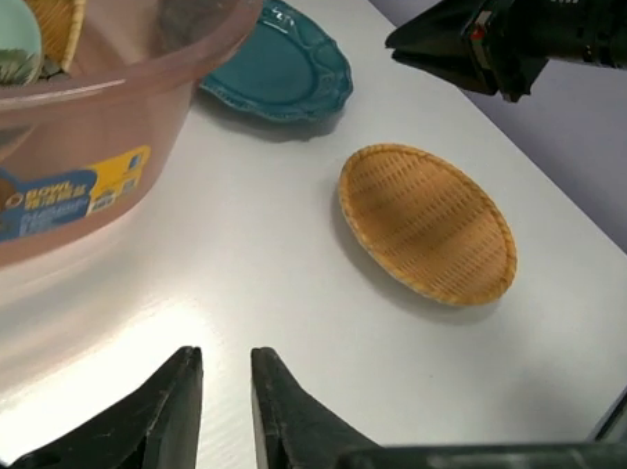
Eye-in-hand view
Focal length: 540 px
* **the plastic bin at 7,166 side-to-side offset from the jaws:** Left by 10 centimeters.
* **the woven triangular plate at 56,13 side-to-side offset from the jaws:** Left by 13 centimeters.
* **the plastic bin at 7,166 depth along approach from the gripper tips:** 12 centimeters.
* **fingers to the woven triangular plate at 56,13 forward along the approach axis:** 33 centimeters.
